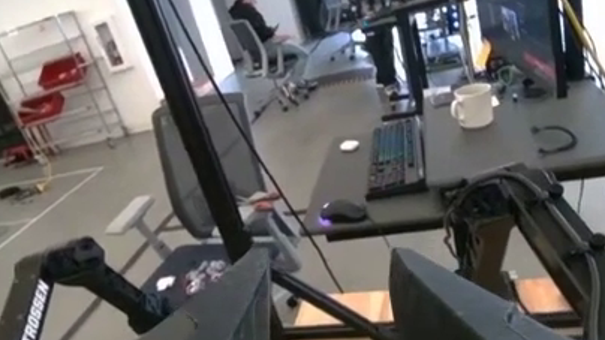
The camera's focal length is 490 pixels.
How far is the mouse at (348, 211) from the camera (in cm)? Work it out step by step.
Actual span ≈ 11.6 cm
Endpoints: (321, 211), (366, 211)
Span in the image = 366 − 321 = 45 px
Distance = focal length × actual span / span in the image = 490 × 11.6 / 45 = 126.3 cm
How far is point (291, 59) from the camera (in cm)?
551.0
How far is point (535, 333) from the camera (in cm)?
6.7
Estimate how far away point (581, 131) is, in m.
1.104
